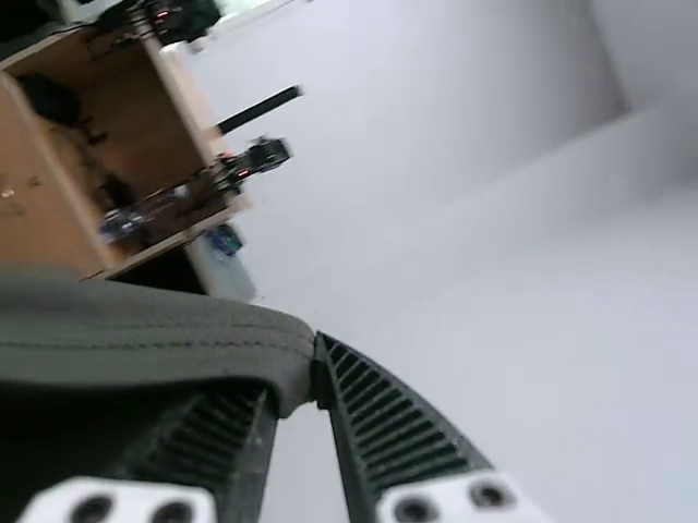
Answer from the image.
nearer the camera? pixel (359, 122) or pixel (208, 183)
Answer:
Pixel (208, 183)
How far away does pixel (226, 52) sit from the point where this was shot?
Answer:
1.89 m
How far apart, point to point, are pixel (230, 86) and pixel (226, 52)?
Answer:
0.12 m
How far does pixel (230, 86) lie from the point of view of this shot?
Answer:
1.90 m
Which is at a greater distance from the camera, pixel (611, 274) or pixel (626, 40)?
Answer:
Pixel (626, 40)
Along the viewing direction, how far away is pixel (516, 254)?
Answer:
1.69 m
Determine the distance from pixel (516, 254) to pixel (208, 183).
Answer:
1.09 m
